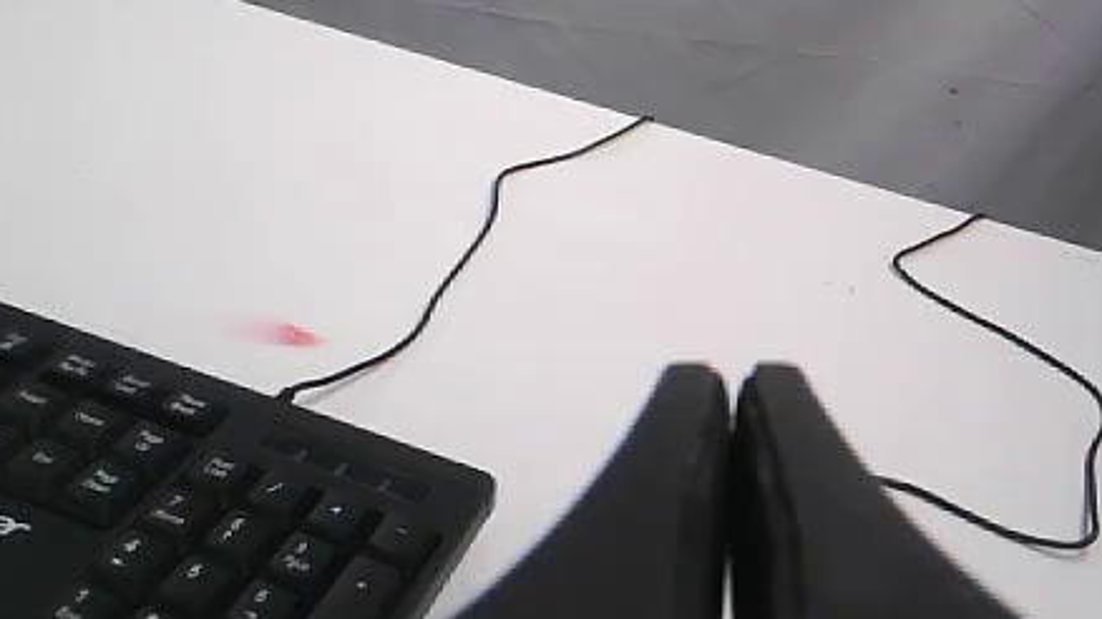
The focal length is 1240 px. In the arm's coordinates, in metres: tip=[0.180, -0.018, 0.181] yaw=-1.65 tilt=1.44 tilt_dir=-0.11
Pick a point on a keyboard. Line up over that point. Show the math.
Keyboard: at (139, 549)
Going straight down, the gripper lands: below the image
Error right in the image ≈ -0.114 m
Error up in the image ≈ 0.156 m
Image right, in the arm's axes = (cos(yaw), sin(yaw)) = (cos(-1.65), sin(-1.65)) = (-0.079, -0.997)
Image up, in the arm's axes = (-sin(yaw), cos(yaw)) = (0.997, -0.079)
Move = error right × image right + error up × image up = -0.114 × (-0.079, -0.997) + 0.156 × (0.997, -0.079) = (0.165, 0.101) m
Goal = tip + move = (0.180, -0.018) + (0.165, 0.101) = (0.345, 0.083) m
Length of the move = √(0.165² + 0.101²) = 0.193 m
Lined up to begin with (within 0.02 m)? 0.193 ≥ 0.02, so no
